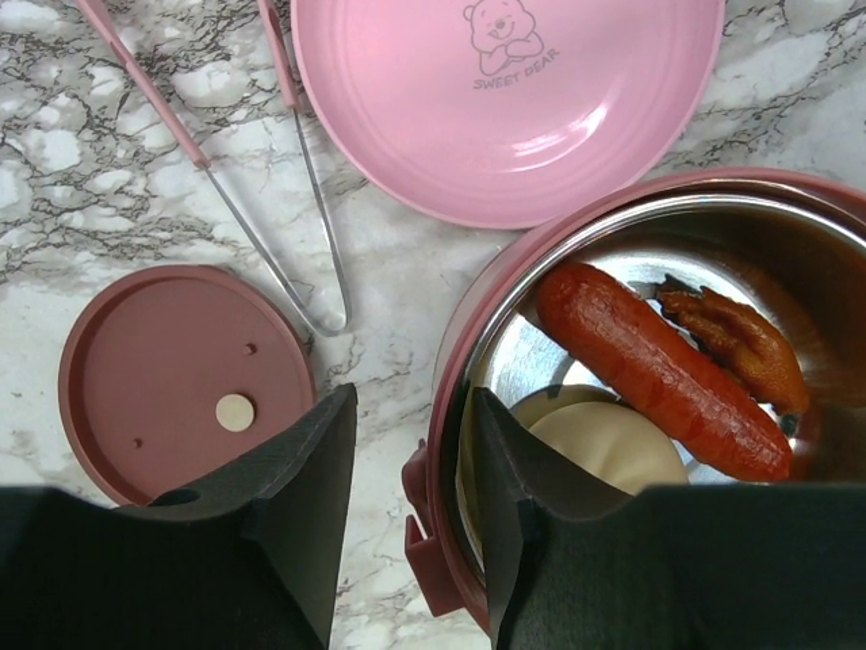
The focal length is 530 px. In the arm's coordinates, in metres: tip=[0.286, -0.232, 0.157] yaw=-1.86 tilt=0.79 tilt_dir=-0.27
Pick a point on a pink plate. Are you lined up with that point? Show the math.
Pink plate: at (497, 114)
Where the gripper would land if lowered vertically: (430, 343)
Offset right in the picture ≈ 0.036 m
Offset up in the picture ≈ 0.119 m
Picture right, in the arm's axes = (cos(yaw), sin(yaw)) = (cos(-1.86), sin(-1.86)) = (-0.285, -0.958)
Picture up, in the arm's axes = (-sin(yaw), cos(yaw)) = (0.958, -0.285)
Move = offset right × picture right + offset up × picture up = 0.036 × (-0.285, -0.958) + 0.119 × (0.958, -0.285) = (0.104, -0.068) m
New position = tip + move = (0.286, -0.232) + (0.104, -0.068) = (0.390, -0.300) m
Length of the move = √(0.104² + (-0.068)²) = 0.124 m
Lined up (within 0.02 m)? 0.124 ≥ 0.02, so no
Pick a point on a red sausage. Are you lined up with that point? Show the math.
Red sausage: at (590, 314)
Where the gripper would land if lowered vertically: (430, 343)
Offset right in the picture ≈ 0.052 m
Offset up in the picture ≈ 0.023 m
Picture right, in the arm's axes = (cos(yaw), sin(yaw)) = (cos(-1.86), sin(-1.86)) = (-0.285, -0.958)
Picture up, in the arm's axes = (-sin(yaw), cos(yaw)) = (0.958, -0.285)
Move = offset right × picture right + offset up × picture up = 0.052 × (-0.285, -0.958) + 0.023 × (0.958, -0.285) = (0.007, -0.056) m
New position = tip + move = (0.286, -0.232) + (0.007, -0.056) = (0.293, -0.288) m
Length of the move = √(0.007² + (-0.056)²) = 0.056 m
Lined up (within 0.02 m)? 0.056 ≥ 0.02, so no
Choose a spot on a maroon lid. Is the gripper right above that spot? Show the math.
Maroon lid: at (176, 341)
Where the gripper would land if lowered vertically: (430, 343)
Offset right in the picture ≈ -0.138 m
Offset up in the picture ≈ 0.002 m
Picture right, in the arm's axes = (cos(yaw), sin(yaw)) = (cos(-1.86), sin(-1.86)) = (-0.285, -0.958)
Picture up, in the arm's axes = (-sin(yaw), cos(yaw)) = (0.958, -0.285)
Move = offset right × picture right + offset up × picture up = -0.138 × (-0.285, -0.958) + 0.002 × (0.958, -0.285) = (0.041, 0.132) m
New position = tip + move = (0.286, -0.232) + (0.041, 0.132) = (0.327, -0.100) m
Length of the move = √(0.041² + 0.132²) = 0.138 m
Lined up (within 0.02 m)? 0.138 ≥ 0.02, so no
